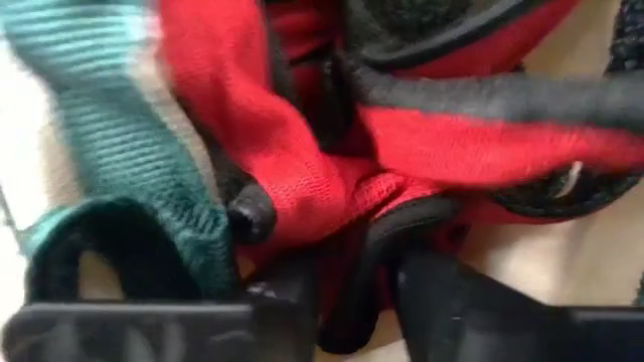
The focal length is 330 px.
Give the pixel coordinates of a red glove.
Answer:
(332, 151)

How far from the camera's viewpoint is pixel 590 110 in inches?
2.86

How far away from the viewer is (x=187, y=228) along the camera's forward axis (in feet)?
0.244

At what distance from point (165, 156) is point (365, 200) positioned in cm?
5.1

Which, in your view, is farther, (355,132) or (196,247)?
(355,132)

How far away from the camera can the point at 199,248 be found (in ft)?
0.245

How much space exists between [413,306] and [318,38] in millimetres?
83

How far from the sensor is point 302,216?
0.078m

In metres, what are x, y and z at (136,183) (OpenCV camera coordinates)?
(-0.043, 0.000, 0.075)

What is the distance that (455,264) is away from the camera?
2.83 inches

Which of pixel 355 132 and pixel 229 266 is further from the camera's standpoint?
pixel 355 132

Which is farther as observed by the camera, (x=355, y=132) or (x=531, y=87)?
(x=355, y=132)

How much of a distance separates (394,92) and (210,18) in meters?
0.048

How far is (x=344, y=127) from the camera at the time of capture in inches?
4.03

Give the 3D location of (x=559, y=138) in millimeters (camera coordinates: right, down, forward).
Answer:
(55, -10, 75)

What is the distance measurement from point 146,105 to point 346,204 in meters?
0.052

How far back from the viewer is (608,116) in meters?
0.072

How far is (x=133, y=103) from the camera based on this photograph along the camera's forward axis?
2.81 inches
